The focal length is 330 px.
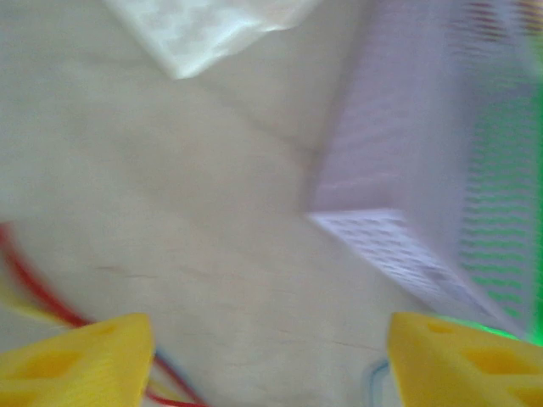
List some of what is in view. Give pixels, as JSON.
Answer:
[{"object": "red strand", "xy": [34, 292]}]

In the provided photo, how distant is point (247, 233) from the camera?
0.700 ft

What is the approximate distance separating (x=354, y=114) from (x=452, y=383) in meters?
0.22

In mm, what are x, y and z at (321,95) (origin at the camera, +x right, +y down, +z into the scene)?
(44, -89, 272)

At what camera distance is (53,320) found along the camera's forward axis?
0.14 m

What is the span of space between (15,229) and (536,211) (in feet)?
1.47

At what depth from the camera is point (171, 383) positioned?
17.4 centimetres

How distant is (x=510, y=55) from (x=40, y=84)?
489 mm

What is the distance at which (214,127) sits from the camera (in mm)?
204

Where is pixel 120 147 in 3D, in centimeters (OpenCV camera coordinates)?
(-7.4, -2.9, 16.8)

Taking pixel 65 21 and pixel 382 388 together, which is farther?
pixel 382 388

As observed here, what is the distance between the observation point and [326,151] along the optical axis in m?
0.26

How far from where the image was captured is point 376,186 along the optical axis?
0.20 m

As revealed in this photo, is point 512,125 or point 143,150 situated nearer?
point 143,150

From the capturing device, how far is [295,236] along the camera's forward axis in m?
0.24

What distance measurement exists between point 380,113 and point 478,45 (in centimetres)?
28.2

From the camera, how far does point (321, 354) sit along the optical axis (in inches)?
9.70

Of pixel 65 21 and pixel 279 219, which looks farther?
pixel 279 219
